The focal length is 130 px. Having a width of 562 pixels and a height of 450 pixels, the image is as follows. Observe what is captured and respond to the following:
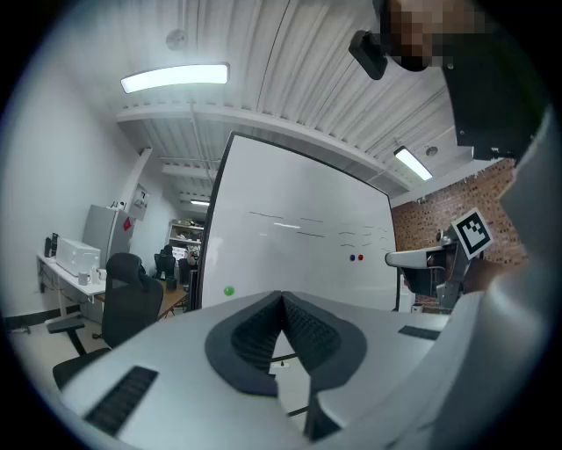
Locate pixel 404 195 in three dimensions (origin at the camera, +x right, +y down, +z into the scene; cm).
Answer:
(338.3, -80.6, 284.5)

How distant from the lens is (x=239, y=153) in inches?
20.08

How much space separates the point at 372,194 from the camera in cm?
85.4

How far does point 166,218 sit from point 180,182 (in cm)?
114.0

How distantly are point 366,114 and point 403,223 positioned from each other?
114.66 inches

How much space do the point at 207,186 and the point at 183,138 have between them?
1.86 meters

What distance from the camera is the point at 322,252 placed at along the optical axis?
55.4 centimetres

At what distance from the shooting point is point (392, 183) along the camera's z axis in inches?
109.91

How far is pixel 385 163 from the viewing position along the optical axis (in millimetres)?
2246

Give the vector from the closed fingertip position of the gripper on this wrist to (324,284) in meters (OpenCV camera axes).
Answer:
(0.173, 0.201, 0.412)

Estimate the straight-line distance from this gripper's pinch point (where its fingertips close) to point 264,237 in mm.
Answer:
367

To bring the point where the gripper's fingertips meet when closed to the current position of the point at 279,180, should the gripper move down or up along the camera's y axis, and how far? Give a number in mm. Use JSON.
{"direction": "up", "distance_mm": 243}

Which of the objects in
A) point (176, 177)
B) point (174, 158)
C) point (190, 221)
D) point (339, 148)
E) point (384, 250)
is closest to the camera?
point (384, 250)

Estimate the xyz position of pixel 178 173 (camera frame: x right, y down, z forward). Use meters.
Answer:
(-2.422, -1.201, 2.533)

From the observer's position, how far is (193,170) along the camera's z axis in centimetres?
265.2

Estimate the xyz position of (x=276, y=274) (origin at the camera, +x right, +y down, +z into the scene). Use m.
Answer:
(-0.021, 0.179, 0.454)

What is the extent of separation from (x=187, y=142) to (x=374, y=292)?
3296mm

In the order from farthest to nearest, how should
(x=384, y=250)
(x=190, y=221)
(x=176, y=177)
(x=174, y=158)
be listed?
(x=190, y=221) > (x=176, y=177) > (x=174, y=158) > (x=384, y=250)

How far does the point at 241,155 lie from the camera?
513mm

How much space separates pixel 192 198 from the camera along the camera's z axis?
4066 millimetres

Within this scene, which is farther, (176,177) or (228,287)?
(176,177)

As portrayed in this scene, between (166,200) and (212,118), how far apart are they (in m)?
2.96

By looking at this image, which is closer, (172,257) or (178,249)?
(172,257)

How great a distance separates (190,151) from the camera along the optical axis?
217.2 centimetres

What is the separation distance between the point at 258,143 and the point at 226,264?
54.2 cm

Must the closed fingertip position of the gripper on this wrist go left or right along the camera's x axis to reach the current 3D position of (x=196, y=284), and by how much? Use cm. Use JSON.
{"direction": "left", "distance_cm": 27.0}

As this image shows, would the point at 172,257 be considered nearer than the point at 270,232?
No
